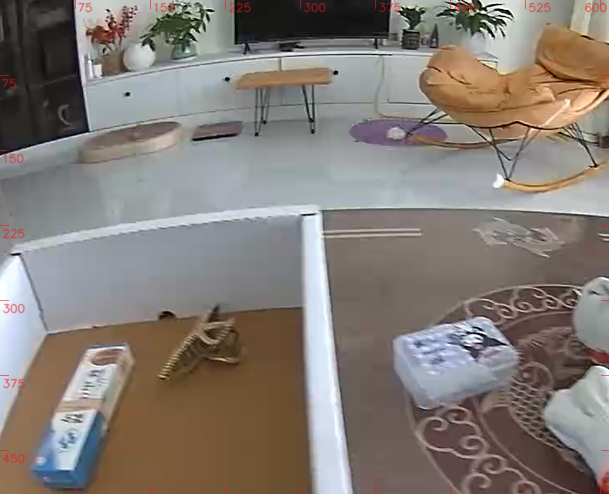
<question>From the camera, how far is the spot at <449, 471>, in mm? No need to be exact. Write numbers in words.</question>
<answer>Three hundred twenty-five millimetres</answer>
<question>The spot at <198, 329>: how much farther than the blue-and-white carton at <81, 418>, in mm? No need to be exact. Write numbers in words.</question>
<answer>Seventy-eight millimetres</answer>
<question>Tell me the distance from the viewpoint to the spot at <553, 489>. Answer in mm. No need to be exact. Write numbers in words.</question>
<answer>Two hundred ninety-eight millimetres</answer>
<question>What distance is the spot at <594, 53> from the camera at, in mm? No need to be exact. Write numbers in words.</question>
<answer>One thousand eight hundred eighty-eight millimetres</answer>
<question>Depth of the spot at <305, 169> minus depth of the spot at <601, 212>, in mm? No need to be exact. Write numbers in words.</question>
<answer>Four hundred sixty-seven millimetres</answer>
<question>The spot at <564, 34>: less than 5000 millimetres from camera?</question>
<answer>Yes</answer>
